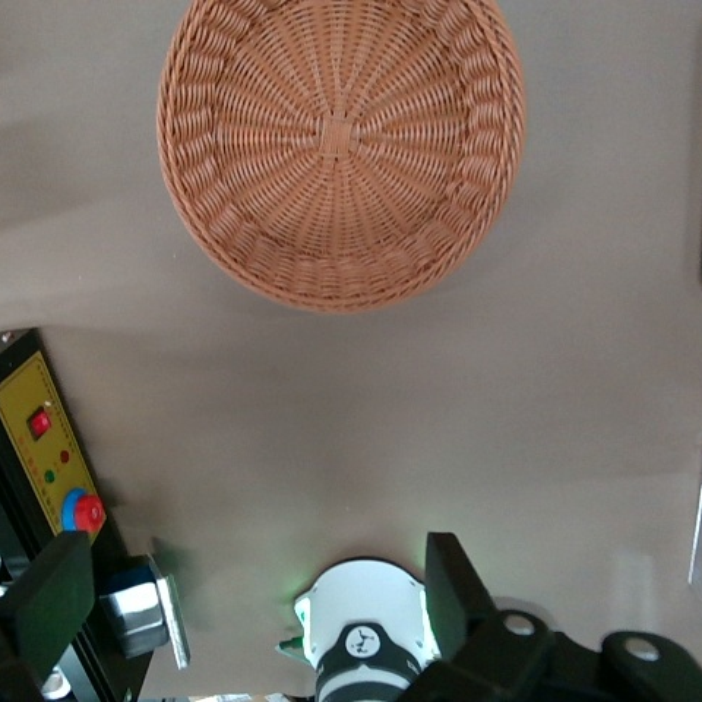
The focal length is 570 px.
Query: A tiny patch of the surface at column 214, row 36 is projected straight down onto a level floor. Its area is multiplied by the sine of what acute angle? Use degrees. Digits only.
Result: 31
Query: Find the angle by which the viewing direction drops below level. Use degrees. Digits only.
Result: 65
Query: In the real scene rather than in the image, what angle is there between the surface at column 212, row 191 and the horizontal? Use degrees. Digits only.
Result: 53
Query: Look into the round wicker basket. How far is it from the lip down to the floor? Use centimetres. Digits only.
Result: 5
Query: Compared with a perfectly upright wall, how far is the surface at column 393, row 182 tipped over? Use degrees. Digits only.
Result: 88
